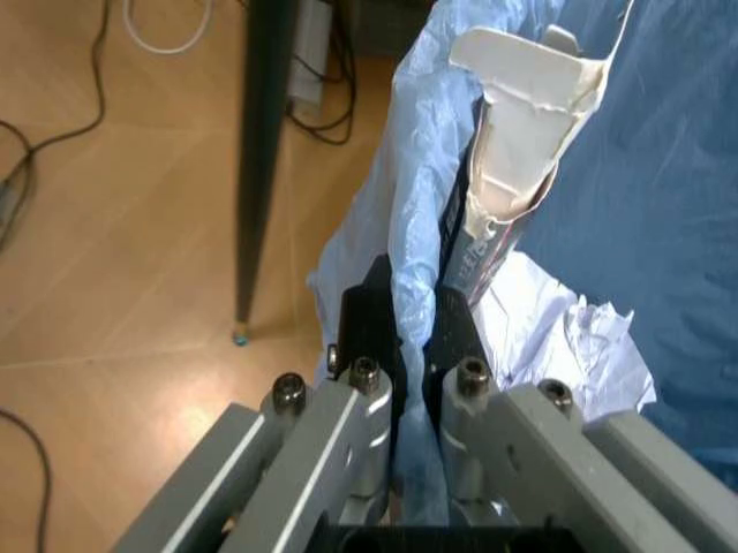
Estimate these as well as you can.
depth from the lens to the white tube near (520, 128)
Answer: 10.6 centimetres
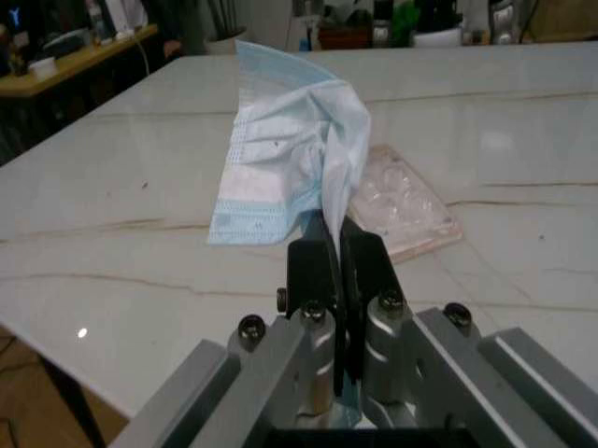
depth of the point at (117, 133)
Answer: 71.8 centimetres
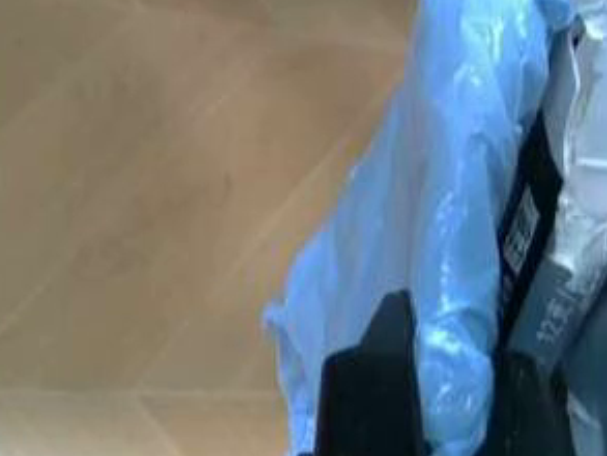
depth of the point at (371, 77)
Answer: 101.5 centimetres
